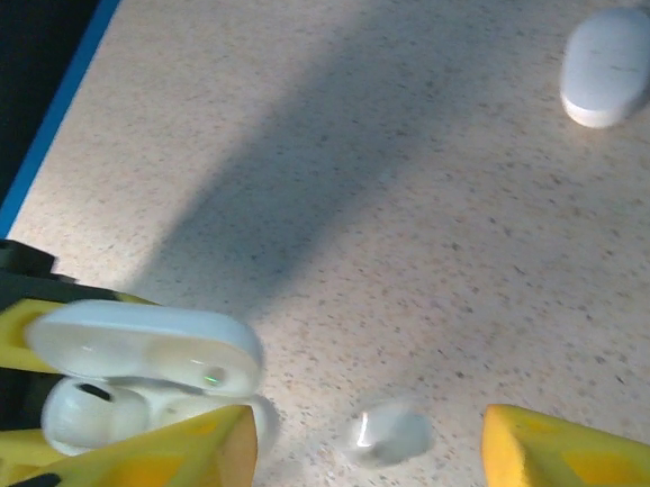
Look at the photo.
> Is the lid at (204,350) too wide for the jaws at an opening of 1.7 in? (yes/no)
no
> Determine whether the lid must move left or right to become horizontally centred in the image.
right
> In which direction, left or right, would the charging case at (146,367) need to slide to be horizontally centred in this wrist-camera image?
right
